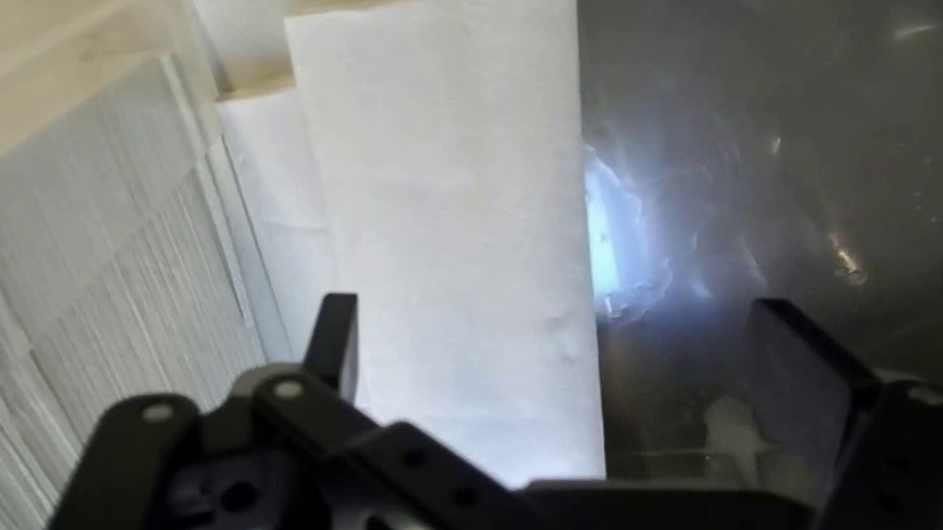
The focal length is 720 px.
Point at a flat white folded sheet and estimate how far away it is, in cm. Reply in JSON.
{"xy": [459, 223], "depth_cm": 22.3}
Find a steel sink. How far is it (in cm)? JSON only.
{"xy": [765, 87], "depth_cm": 37.2}
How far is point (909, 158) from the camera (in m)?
0.384
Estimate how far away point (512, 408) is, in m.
0.254
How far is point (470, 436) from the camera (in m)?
0.259
